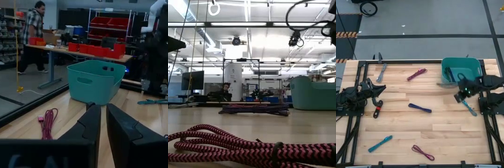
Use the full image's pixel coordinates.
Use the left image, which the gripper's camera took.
Report the distance the bin at <95, 82> lies ahead of the fingertips along the gripper's heading.
Looks like 38.6 cm.

